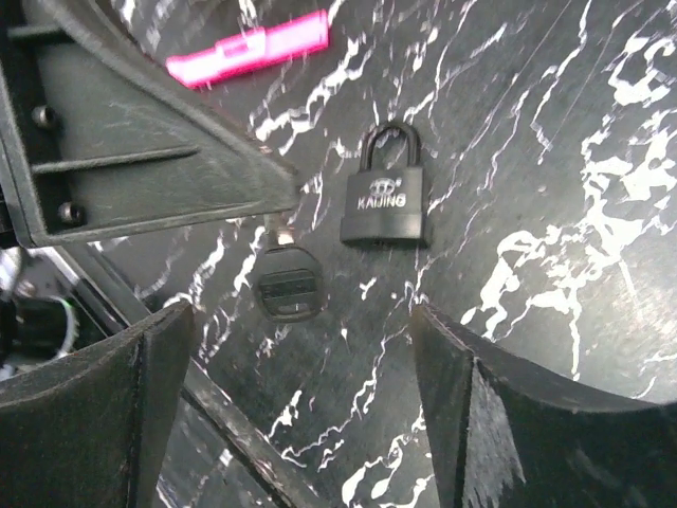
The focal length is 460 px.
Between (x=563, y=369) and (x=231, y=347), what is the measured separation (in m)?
0.229

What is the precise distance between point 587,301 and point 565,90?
12.9 cm

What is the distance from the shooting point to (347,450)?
29.9 centimetres

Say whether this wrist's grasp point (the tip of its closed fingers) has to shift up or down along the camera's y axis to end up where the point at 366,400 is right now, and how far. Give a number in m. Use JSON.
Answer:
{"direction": "down", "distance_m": 0.077}

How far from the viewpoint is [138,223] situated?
150 mm

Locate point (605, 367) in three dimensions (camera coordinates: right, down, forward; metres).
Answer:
(0.144, 0.061, 0.249)

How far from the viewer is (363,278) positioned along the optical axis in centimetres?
31.7

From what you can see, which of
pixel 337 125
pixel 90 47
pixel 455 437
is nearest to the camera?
pixel 455 437

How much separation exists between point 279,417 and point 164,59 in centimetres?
35.7

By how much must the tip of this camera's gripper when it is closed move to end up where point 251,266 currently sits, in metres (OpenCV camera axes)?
(-0.056, -0.010, 0.210)

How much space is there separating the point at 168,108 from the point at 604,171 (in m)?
0.241

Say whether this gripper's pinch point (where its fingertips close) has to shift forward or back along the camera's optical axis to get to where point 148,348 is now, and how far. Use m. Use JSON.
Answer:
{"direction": "back", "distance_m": 0.041}

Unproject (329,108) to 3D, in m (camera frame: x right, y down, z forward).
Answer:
(-0.007, -0.112, 0.354)

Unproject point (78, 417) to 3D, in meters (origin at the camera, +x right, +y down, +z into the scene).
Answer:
(-0.045, 0.028, 0.076)

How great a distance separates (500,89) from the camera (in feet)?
0.989

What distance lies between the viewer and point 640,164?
0.854ft

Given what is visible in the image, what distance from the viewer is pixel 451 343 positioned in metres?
0.104

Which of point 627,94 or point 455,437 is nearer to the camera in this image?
point 455,437

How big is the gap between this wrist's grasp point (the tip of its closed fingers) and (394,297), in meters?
0.164

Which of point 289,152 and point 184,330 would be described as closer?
point 184,330

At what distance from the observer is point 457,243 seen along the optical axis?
0.294m

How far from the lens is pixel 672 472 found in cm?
4.5

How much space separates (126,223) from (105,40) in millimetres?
56

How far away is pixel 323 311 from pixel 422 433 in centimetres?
10.3

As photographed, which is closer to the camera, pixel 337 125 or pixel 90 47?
pixel 90 47

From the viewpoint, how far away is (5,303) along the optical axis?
1.178 ft

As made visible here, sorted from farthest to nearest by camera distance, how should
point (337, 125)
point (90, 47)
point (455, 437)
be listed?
point (337, 125) > point (90, 47) > point (455, 437)
